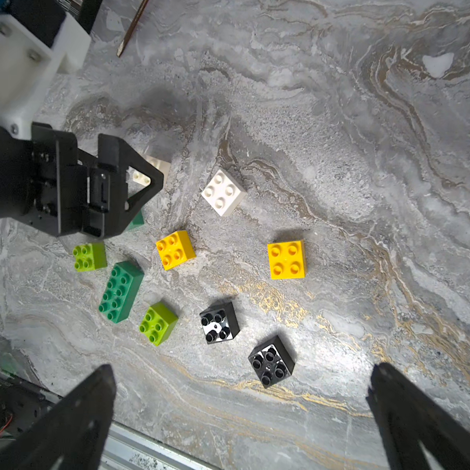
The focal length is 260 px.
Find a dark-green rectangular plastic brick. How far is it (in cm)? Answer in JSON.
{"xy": [127, 276], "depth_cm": 30.9}
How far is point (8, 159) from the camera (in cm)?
17.3
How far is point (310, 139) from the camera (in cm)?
25.1
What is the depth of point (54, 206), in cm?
18.5
